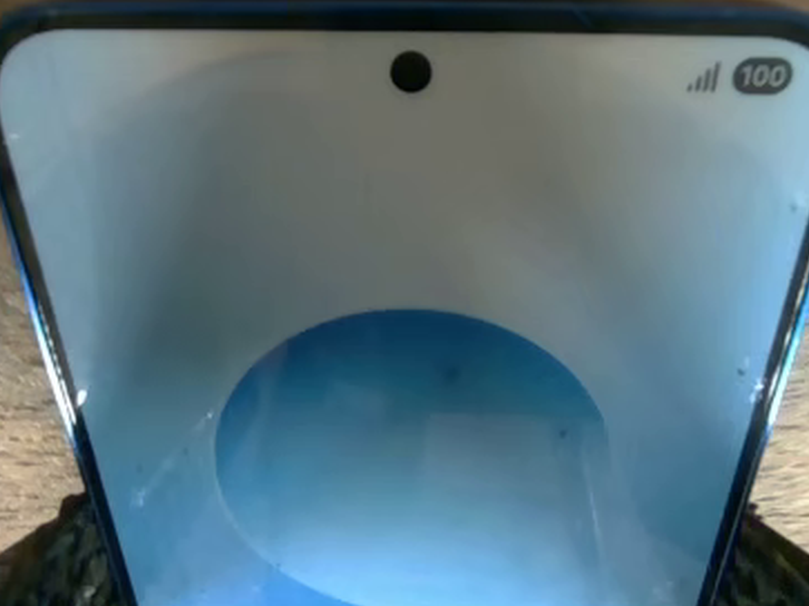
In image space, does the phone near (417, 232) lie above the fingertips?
yes
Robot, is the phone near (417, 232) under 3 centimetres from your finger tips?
no
